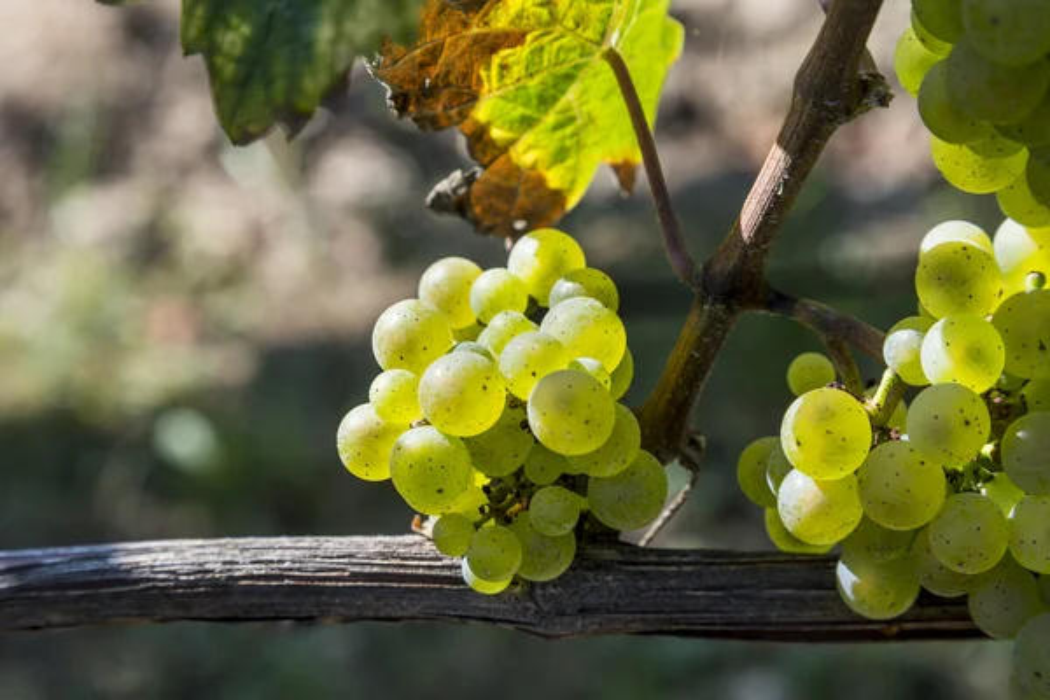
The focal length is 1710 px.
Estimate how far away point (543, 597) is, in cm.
30.6
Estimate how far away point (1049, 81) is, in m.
0.246
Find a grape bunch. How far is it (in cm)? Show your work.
Position in the image: (508, 412)
Opposite edges: (490, 272), (529, 580)
Span in the image = √((529 − 490)² + (580 − 272)²) = 310 px
Actual span ≈ 5.2 cm
Distance = focal length × actual span / span in the image = 1710 × 5.2 / 310 = 28.7 cm
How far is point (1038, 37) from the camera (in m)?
0.237
